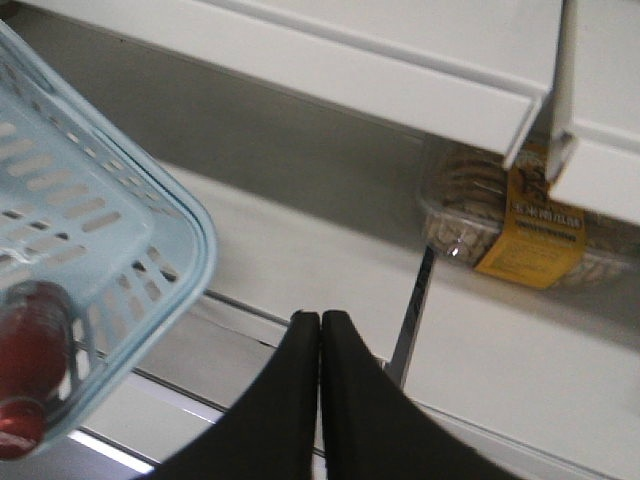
As far as I can tell, the spot at pixel (x=618, y=360) is 47.5 cm from the camera.
The distance from the camera to the spot at pixel (x=436, y=107) is 23.6 cm.
Measured from the camera, the spot at pixel (x=475, y=418) is 42.2 cm away.
Between the spot at pixel (x=257, y=59) and the spot at pixel (x=429, y=414), the nearer to the camera turns out to be the spot at pixel (x=257, y=59).
